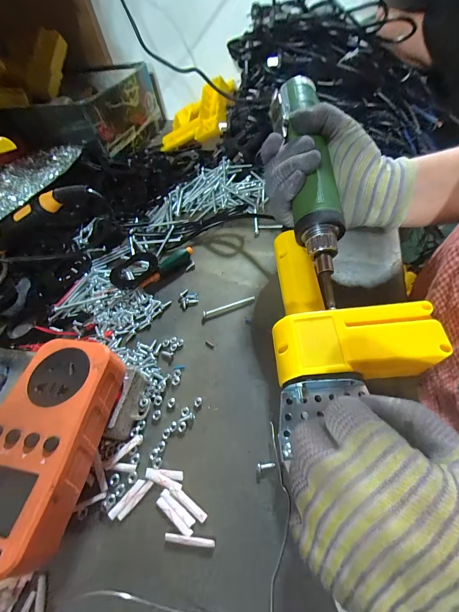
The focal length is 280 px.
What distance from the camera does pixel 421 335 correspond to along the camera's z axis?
0.631 feet

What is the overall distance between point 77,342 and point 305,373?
16.2 centimetres

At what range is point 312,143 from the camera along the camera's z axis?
241 mm

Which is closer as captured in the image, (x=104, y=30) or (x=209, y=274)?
(x=209, y=274)

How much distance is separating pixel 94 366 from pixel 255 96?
46.3 centimetres

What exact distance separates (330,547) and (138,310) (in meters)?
0.252

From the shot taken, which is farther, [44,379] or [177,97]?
[177,97]

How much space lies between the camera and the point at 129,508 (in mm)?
191

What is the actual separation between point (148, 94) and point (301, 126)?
1.465ft

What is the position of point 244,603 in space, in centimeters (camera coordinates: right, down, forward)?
(0.8, 16.6, 15.7)

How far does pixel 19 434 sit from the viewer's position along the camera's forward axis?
167 mm

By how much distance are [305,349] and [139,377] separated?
0.441 feet

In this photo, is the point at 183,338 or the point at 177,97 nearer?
the point at 183,338

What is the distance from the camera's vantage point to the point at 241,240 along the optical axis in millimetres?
361

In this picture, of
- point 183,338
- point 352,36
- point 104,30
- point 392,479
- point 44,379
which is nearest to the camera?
point 392,479

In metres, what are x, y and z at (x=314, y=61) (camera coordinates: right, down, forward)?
(0.130, -0.375, 0.431)

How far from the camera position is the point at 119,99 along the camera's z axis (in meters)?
0.481

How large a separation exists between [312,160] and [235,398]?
0.207 metres

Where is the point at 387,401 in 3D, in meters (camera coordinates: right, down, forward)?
(0.095, 0.057, 0.168)

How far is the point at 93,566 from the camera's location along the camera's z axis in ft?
0.572

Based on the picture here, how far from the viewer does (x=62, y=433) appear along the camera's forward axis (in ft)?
0.544

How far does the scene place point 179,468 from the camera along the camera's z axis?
204 mm

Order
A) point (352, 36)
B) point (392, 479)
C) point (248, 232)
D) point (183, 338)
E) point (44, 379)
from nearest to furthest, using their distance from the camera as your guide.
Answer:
point (392, 479) < point (44, 379) < point (183, 338) < point (248, 232) < point (352, 36)
